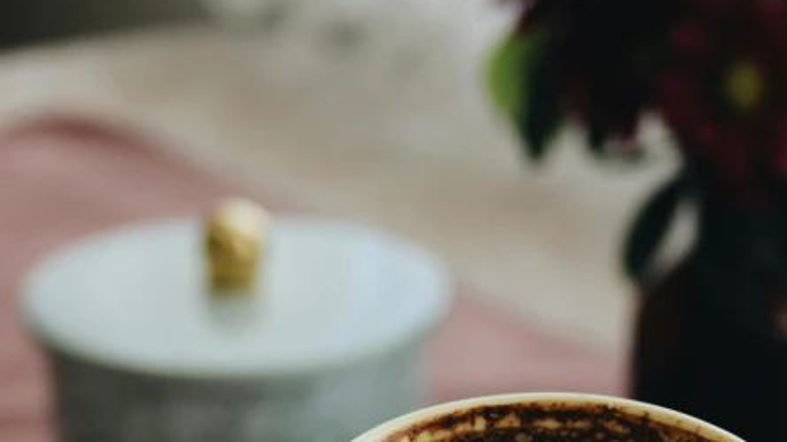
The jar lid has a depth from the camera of 27 inches.
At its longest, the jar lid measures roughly 5 inches.
